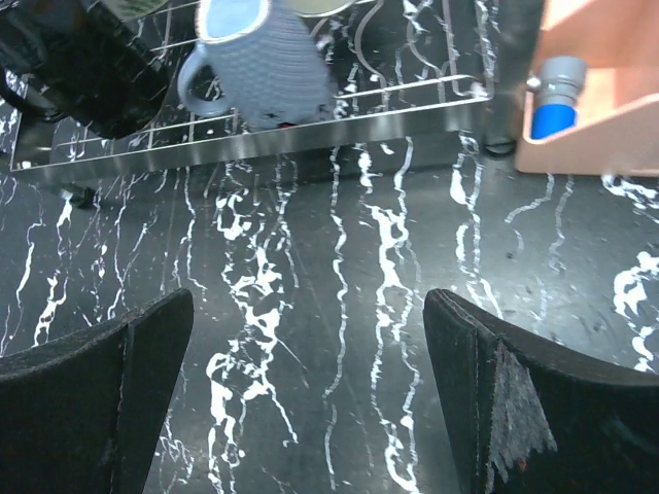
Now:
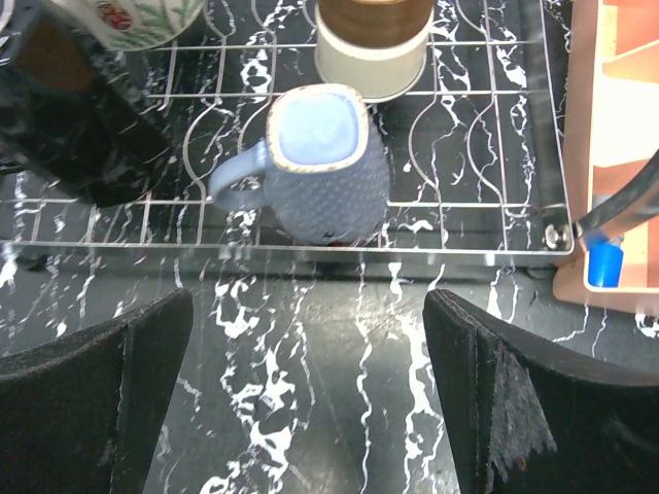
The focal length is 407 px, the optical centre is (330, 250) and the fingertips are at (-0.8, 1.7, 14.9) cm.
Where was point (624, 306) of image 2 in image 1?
[590, 169]
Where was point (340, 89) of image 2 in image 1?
out of view
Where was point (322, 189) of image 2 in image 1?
[242, 58]
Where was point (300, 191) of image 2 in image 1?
[227, 66]
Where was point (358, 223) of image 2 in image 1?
[293, 98]
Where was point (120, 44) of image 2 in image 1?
[128, 12]
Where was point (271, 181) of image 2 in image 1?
[213, 68]
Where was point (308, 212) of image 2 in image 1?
[243, 88]
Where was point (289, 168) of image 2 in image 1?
[210, 42]
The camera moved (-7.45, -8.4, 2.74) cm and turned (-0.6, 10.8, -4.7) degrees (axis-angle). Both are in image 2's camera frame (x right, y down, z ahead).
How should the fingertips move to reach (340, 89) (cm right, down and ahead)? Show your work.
Match in image 1: out of view, so can't triangulate
Depth ≈ 17.4 cm
Right of the camera = (x − centre x) × depth ÷ focal length = (340 − 330) × 17.4 ÷ 407 = 0.4 cm
Down from the camera = (y − centre y) × depth ÷ focal length = (89 − 250) × 17.4 ÷ 407 = -6.9 cm
From the fingertips = (right, down, depth) − fingertips = (0.4, -6.9, 17.4) − (-0.8, 1.7, 14.9) = (1.2, -8.6, 2.5) cm
Between the fingers? no
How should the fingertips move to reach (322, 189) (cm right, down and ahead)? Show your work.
Match in image 1: (242, 58)
Lens distortion: small
Without the rotation = (242, 58) rotated by (0.6, -10.8, 4.7) degrees = (174, 31)
Disparity in y = 31 − 189 = -158 px
Pixels from centre = 31 − 250 = -219 px
Depth = (focal length × move down − pixels from centre × move ahead) ÷ disparity = (407 × (-8.4) − (-219) × 2.74) ÷ (-158) = (-3418.8 − (-600.06)) ÷ (-158) = -2818.74 ÷ (-158) = 17.8 cm
Right of the camera = (x − centre x) × depth ÷ focal length = (322 − 330) × 17.8 ÷ 407 = -0.3 cm
Down from the camera = (y − centre y) × depth ÷ focal length = (189 − 250) × 17.8 ÷ 407 = -2.7 cm
From the fingertips = (right, down, depth) − fingertips = (-0.3, -2.7, 17.8) − (-0.8, 1.7, 14.9) = (0.5, -4.4, 2.9) cm
Between the fingers? no
